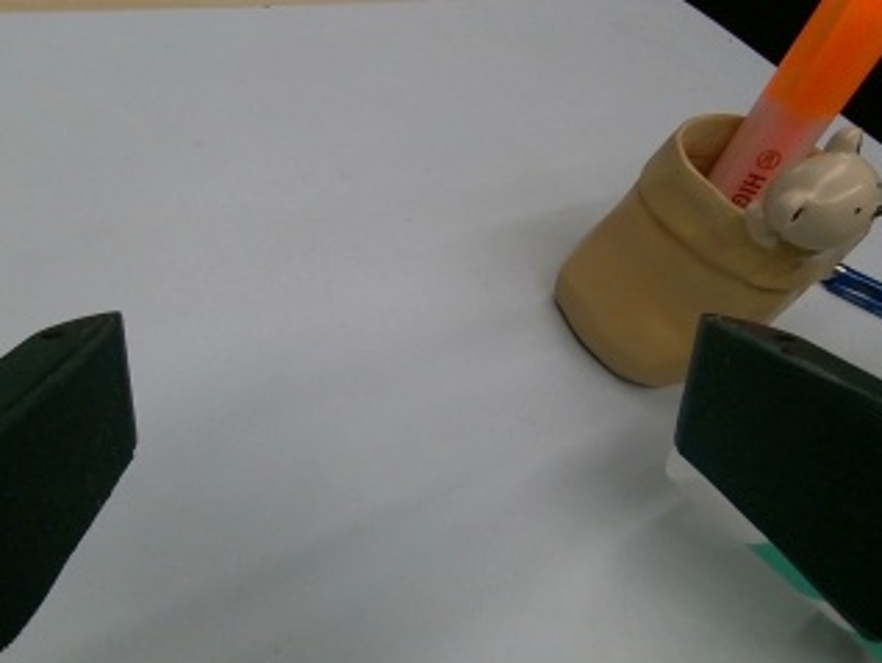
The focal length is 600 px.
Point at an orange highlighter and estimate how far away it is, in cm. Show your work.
Pixel: (794, 95)
Edges: (780, 66), (838, 109)
Size in the image = sqrt((838 - 780)**2 + (109 - 66)**2) = 72 px
Real size ~ 2.4 cm
Depth = focal length * real size / size in the image = 600 * 2.4 / 72 = 20.0 cm
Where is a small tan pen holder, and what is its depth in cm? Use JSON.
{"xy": [678, 264], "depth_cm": 19.8}
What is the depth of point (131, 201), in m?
0.228
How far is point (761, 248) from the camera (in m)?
0.179
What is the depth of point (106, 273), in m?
0.205
